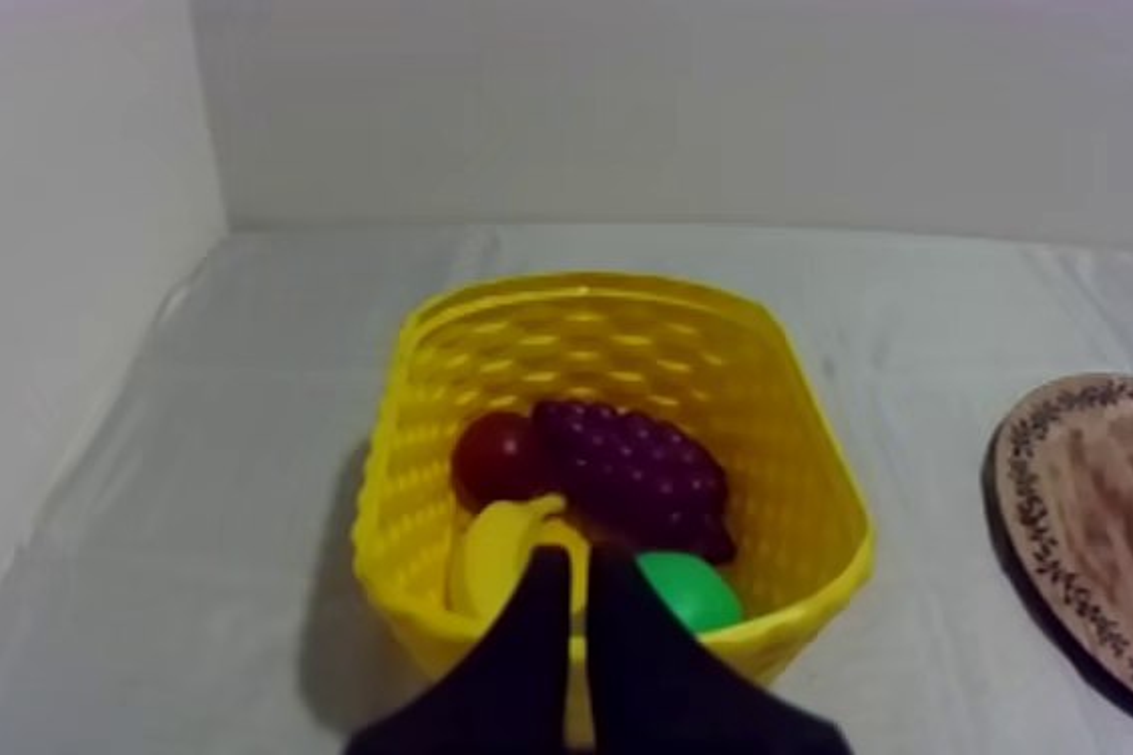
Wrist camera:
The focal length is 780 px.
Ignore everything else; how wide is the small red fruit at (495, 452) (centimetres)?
4.6 centimetres.
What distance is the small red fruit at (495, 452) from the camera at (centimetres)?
39.2 centimetres.
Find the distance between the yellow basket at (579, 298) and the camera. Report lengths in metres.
0.405 metres.
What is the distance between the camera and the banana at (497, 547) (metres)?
0.353 metres.
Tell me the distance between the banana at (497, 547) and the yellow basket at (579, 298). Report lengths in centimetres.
13.7 centimetres.
